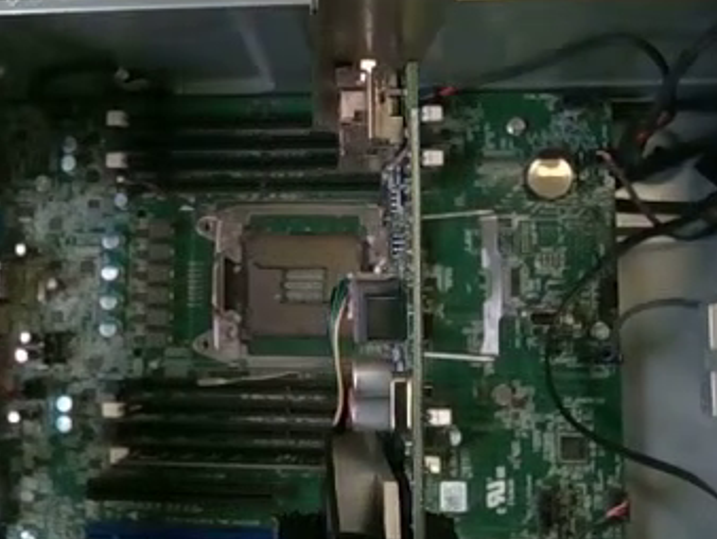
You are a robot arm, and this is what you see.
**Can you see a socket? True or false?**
true

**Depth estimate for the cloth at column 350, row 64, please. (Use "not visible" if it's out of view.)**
not visible

